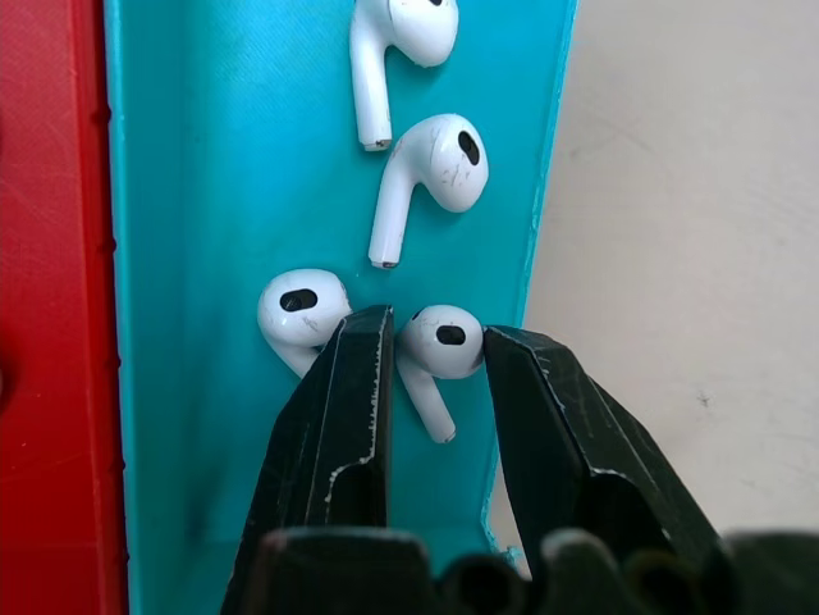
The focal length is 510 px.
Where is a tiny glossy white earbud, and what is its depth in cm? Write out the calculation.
Pixel: (302, 304)
Edges: (272, 349), (329, 271)
Size in pixels = sqrt((329 - 272)**2 + (349 - 271)**2) = 97 px
True size ~ 1.8 cm
Distance = focal length * true size / size in pixels = 510 * 1.8 / 97 = 9.5 cm
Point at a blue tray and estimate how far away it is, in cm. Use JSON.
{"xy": [246, 180], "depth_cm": 9.4}
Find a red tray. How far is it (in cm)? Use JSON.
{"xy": [44, 319], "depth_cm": 8.4}
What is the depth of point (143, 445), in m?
0.079
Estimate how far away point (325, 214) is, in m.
0.099
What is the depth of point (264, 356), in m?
0.099
